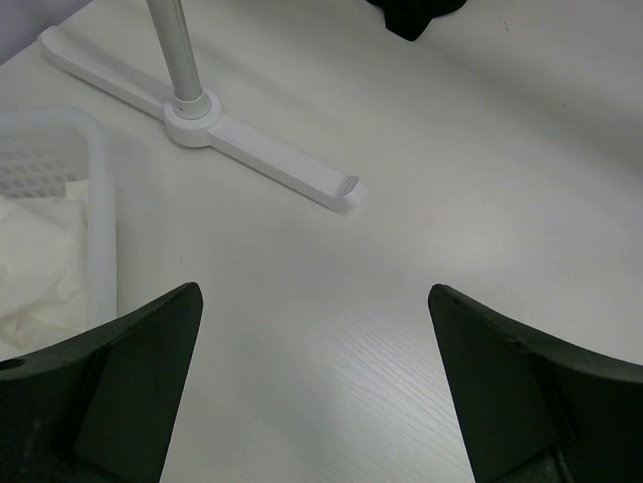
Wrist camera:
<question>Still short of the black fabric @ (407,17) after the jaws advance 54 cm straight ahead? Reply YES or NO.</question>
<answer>NO.</answer>
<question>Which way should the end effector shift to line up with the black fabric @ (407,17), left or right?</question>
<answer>Right.</answer>
